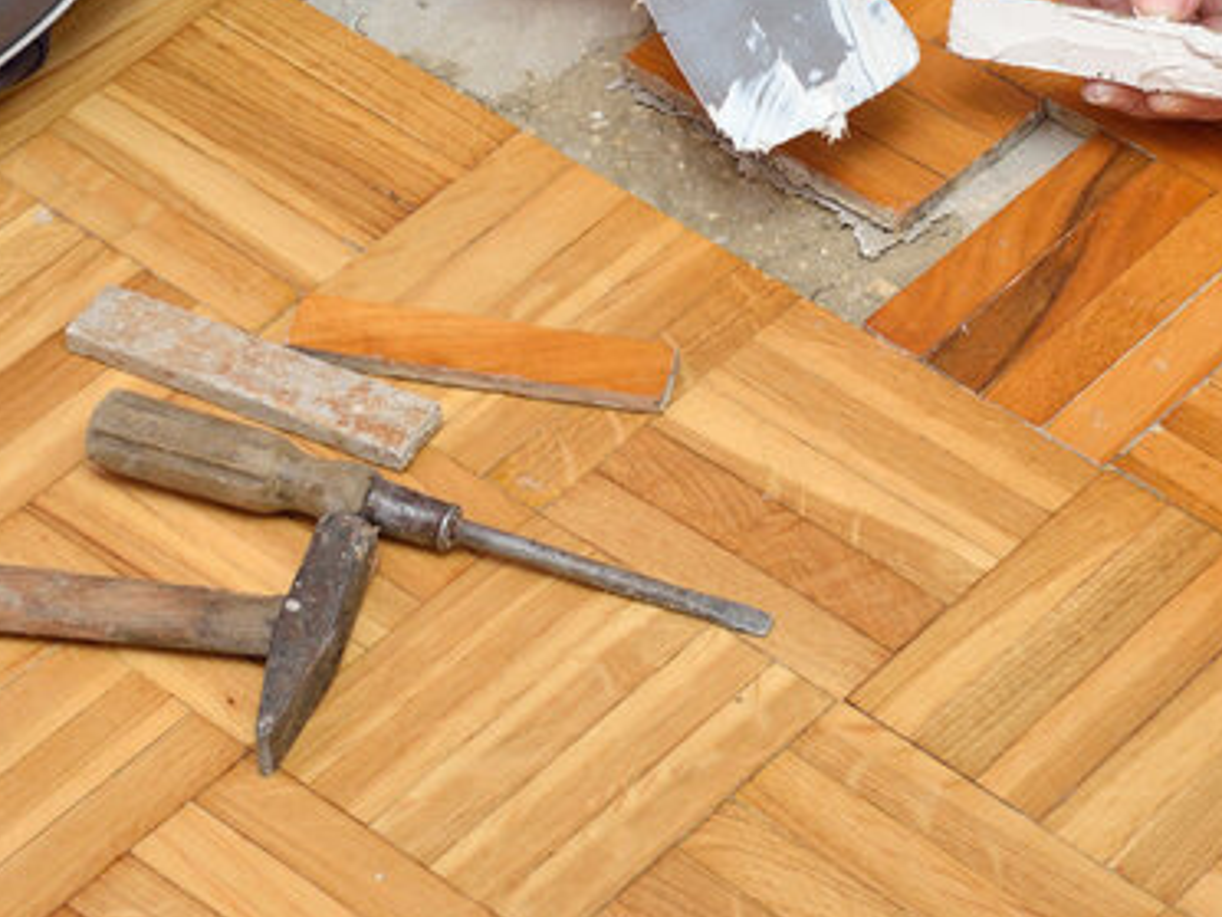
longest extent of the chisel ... 0.2m
